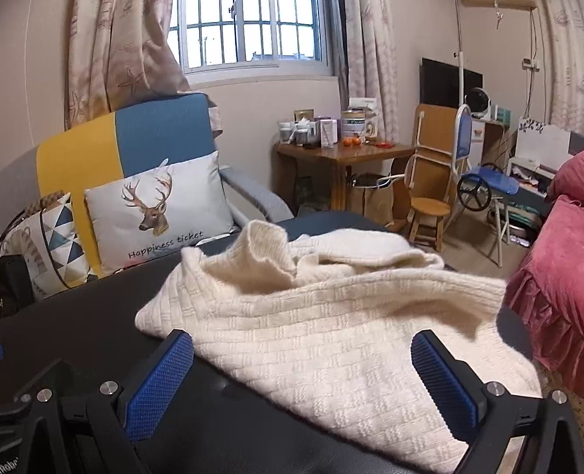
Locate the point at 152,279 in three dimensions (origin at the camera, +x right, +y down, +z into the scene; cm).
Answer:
(-26.1, 7.6, 44.8)

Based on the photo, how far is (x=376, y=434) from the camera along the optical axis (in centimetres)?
17.4

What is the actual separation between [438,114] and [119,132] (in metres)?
1.99

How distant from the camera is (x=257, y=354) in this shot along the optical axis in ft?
0.89

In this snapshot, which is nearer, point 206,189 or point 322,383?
point 322,383

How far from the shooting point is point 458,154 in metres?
1.22

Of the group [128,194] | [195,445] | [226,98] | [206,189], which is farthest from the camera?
[226,98]

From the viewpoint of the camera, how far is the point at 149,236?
0.81m

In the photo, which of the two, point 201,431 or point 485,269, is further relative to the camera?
point 485,269

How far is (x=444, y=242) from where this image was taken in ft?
4.89

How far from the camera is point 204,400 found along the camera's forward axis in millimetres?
242

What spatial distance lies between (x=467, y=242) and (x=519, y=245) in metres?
0.47

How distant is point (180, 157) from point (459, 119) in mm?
1340

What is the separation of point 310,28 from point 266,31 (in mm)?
340

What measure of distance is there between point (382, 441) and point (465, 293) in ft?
0.55

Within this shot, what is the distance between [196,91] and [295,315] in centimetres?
119.7

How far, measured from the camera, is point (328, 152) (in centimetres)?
110.1

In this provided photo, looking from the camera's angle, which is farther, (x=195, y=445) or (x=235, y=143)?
(x=235, y=143)

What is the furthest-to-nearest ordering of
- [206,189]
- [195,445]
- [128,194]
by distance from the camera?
[206,189], [128,194], [195,445]

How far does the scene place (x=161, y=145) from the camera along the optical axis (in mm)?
892

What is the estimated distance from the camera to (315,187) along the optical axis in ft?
4.87

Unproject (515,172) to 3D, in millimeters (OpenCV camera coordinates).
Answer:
(1939, -605, 1686)

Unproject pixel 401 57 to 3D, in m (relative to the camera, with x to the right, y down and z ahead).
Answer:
(0.777, -1.328, 1.512)
